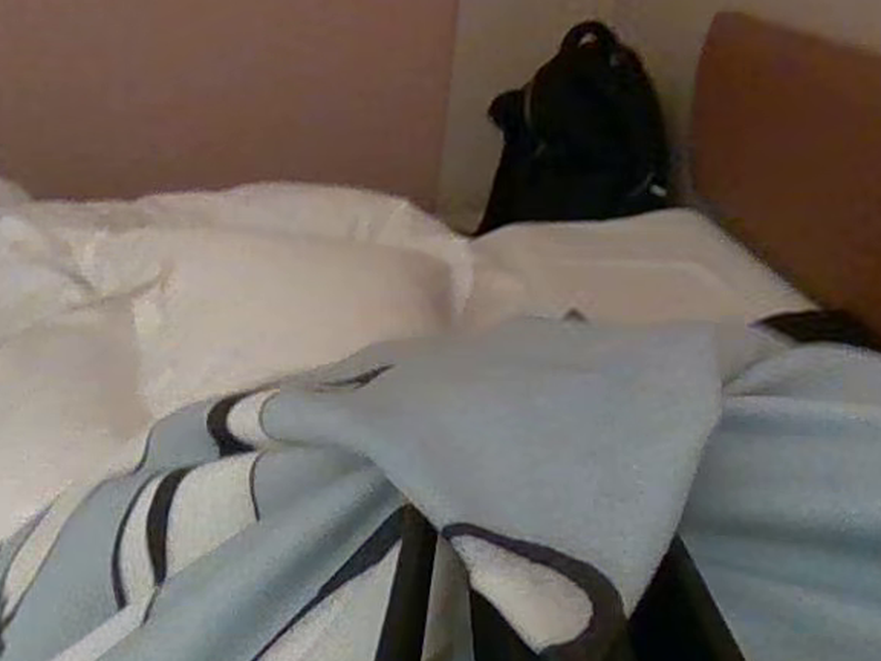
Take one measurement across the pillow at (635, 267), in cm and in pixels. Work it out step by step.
Actual size: about 41.8 cm
Endpoints: (475, 271), (765, 264)
Size in pixels = sqrt((765 - 475)^2 + (271 - 264)^2) = 290 px
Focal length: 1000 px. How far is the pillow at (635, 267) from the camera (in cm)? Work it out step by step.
Depth = focal length * actual size / size in pixels = 1000 * 41.8 / 290 = 144.1 cm
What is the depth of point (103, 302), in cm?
108.5
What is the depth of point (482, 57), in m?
2.087
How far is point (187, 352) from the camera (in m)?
1.012
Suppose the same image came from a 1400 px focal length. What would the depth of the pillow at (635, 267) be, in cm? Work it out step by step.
Depth = focal length * actual size / size in pixels = 1400 * 41.8 / 290 = 201.8 cm
